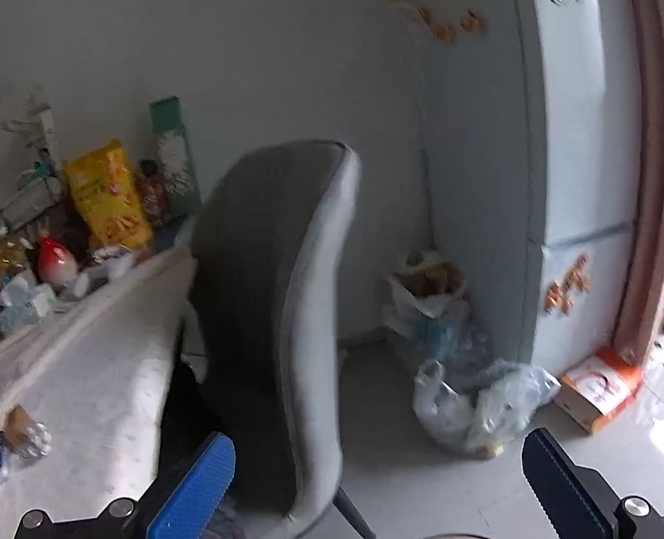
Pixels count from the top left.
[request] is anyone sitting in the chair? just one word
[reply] no
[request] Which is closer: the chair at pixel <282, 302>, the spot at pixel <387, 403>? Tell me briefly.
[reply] It's the chair at pixel <282, 302>.
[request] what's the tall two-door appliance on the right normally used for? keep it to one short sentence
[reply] it's a fridge, used for keeping food and drinks cold.
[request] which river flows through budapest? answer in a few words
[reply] the danube
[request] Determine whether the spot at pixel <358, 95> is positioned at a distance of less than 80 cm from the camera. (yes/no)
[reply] No
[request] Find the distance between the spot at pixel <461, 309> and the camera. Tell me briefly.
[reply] Looks like 101.2 cm.
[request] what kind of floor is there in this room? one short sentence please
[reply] it's a smooth, pale grey floor.
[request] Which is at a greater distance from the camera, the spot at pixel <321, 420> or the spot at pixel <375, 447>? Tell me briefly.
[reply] That's the spot at pixel <375, 447>.
